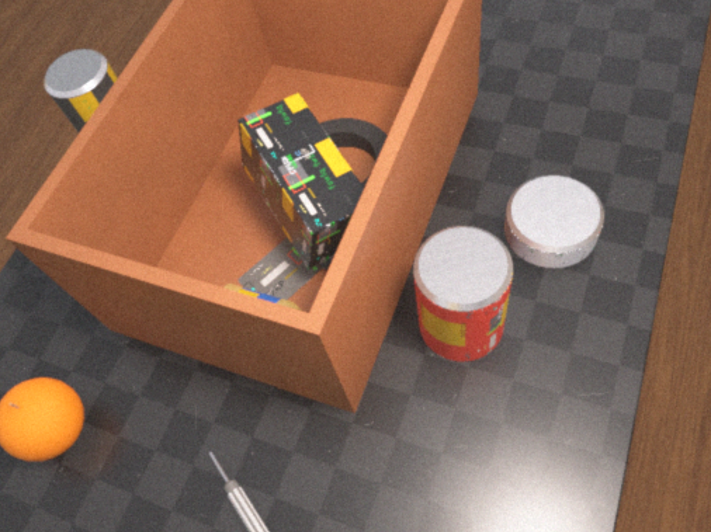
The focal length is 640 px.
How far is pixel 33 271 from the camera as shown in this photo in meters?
0.673

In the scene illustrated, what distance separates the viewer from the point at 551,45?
28.83 inches

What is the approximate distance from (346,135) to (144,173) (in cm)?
21.1

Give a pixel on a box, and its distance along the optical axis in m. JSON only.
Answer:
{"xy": [299, 177], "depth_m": 0.537}

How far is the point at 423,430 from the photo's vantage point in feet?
1.758

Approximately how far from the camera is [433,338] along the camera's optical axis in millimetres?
539

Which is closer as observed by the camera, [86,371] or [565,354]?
[565,354]

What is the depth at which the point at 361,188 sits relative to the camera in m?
0.539

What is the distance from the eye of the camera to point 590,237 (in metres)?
0.567

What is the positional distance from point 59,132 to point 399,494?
60.41 inches

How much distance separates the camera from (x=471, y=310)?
0.469 m

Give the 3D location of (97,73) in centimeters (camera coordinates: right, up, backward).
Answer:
(-25.4, 18.9, -63.0)

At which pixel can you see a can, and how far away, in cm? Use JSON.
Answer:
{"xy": [462, 292], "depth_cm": 47.2}

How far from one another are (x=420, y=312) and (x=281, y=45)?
0.389 m

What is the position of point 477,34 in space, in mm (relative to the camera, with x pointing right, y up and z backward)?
(117, 224, -627)

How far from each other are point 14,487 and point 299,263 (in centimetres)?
32.5

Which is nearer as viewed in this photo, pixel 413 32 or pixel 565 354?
pixel 565 354

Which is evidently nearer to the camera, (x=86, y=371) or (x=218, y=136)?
(x=86, y=371)

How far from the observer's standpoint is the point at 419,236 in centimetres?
61.5

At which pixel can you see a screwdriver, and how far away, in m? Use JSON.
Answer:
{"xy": [245, 507], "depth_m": 0.512}
